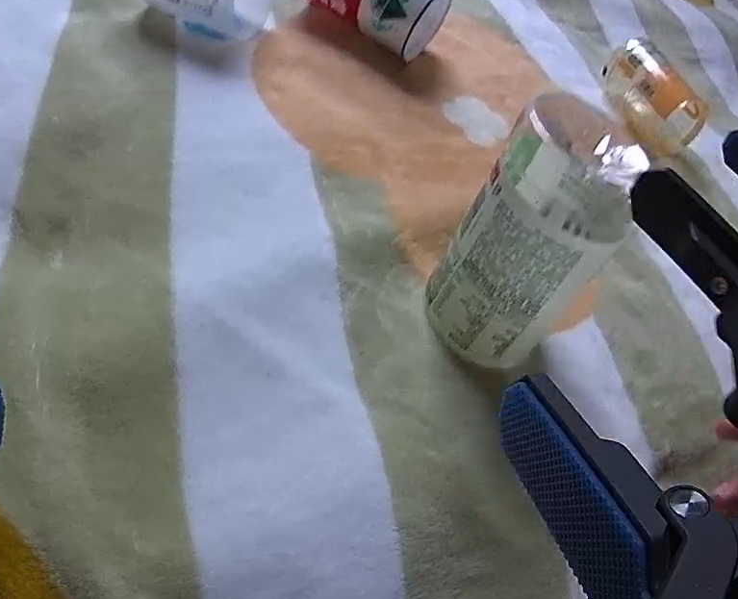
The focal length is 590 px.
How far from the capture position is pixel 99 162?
0.249 meters

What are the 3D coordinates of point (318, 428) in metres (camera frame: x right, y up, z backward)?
(-0.017, -0.047, -0.212)

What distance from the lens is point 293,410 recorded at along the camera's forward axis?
0.213m

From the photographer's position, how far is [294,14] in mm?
373

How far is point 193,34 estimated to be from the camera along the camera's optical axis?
326 mm

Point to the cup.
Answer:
[529, 236]

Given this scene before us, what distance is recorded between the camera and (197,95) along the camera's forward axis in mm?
293

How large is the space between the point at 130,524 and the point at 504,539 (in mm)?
136

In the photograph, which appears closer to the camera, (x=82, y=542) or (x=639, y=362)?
(x=82, y=542)

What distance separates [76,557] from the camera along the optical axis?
15.4 centimetres

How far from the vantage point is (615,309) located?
306 mm

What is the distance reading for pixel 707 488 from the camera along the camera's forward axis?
25.7 cm

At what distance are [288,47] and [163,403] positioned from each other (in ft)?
0.818

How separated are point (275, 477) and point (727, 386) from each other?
0.256 meters

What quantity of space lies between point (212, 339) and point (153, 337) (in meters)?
0.022

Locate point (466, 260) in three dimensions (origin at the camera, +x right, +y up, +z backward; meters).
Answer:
(0.040, 0.016, -0.243)

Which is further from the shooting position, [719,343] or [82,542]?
[719,343]

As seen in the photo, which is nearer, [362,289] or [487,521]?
[487,521]
